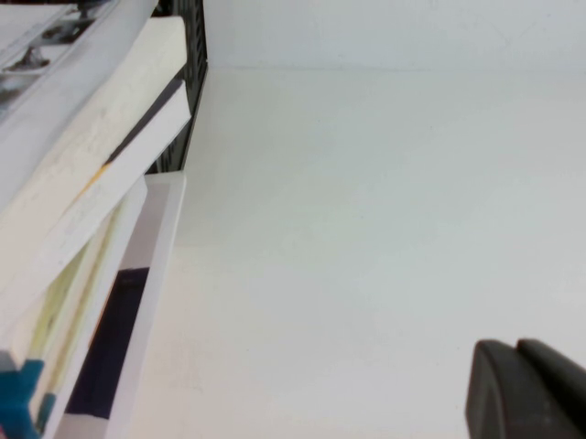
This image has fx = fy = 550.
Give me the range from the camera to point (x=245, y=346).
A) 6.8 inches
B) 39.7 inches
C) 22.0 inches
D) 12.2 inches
D
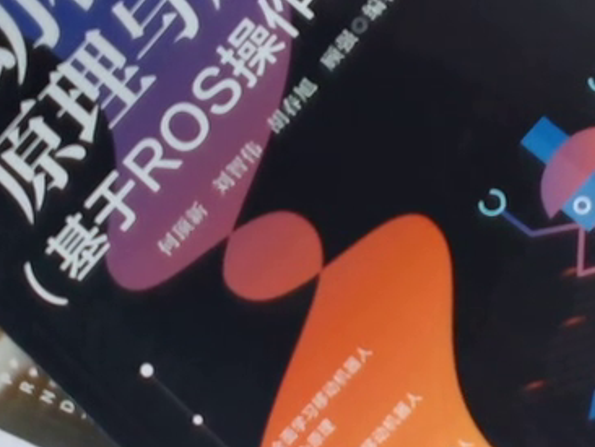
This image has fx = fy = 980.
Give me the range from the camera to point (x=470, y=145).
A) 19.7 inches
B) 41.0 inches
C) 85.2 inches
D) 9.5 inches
D
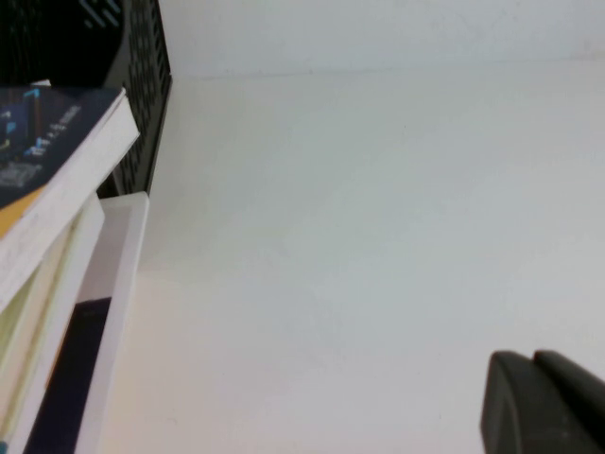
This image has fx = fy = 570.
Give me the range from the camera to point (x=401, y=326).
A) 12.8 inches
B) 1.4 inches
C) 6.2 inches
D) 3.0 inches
A
